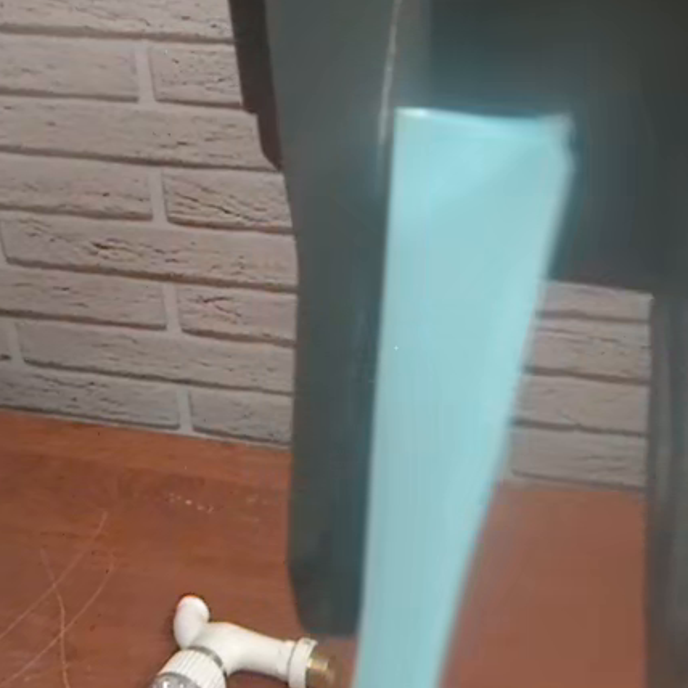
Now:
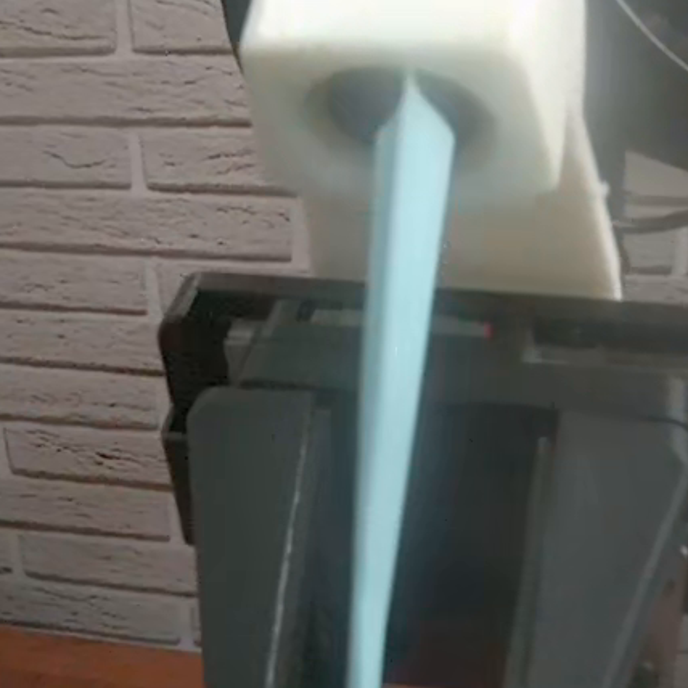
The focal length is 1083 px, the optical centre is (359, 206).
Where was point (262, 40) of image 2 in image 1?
moved
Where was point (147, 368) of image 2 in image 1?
[140, 156]
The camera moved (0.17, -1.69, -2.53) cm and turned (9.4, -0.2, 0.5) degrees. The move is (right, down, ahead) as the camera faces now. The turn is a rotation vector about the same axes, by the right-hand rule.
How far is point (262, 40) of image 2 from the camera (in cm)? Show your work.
Same point in image 1: it moved, so can't triangulate
Depth by eye ≈ 12.5 cm
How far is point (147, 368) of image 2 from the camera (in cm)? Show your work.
Same point in image 1: (140, 156)
Lens distortion: small, but non-square pixels can throw off triangulation
Depth by eye ≈ 81.4 cm
